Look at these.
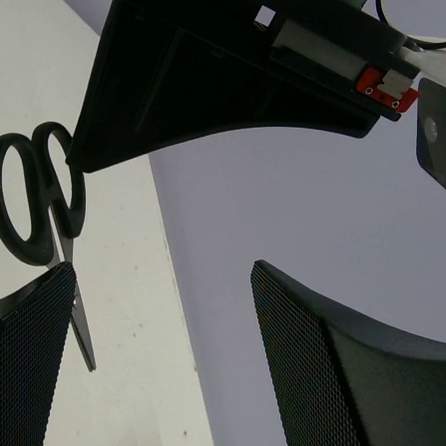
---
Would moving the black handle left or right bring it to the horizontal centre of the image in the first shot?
right
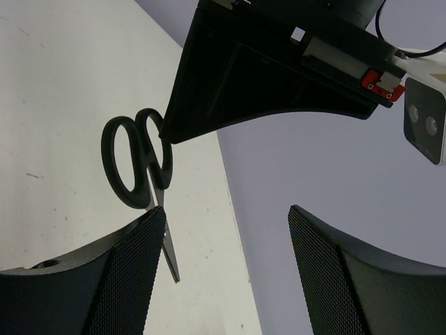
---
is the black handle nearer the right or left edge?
left
